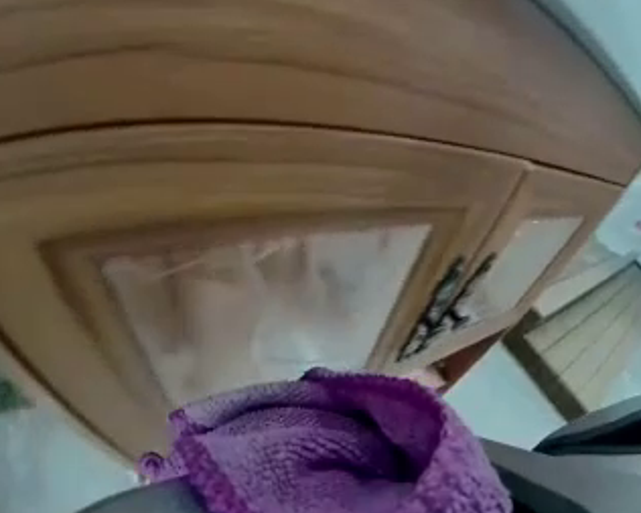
For the log: distance between the surface at [599, 307] and the surface at [589, 398]? Use centimeters.

around 61.9 centimetres

Which of the two, the surface at [439, 189] or the surface at [355, 11], is further from the camera?

the surface at [439, 189]

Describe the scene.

A light wooden cabinet with shiny door panels and dark ornate handles fills most of the view. A crumpled purple cloth is in front of it at the bottom, between dark gripper parts. A pale floor and a slatted wooden surface show to the right.

how far apart the spot near [214, 167] and the surface at [355, 11]
Use centimeters.

around 6.7 centimetres

From where this photo was taken, how far away is the spot near [214, 167]? Use centimeters.

around 10.4 centimetres

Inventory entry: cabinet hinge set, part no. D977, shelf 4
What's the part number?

The part number is D977.

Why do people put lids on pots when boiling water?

A lid traps heat, so the water boils faster.

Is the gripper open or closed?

It's hard to tell, because fabric covers the space between the fingers.

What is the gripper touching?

A purple textured cloth

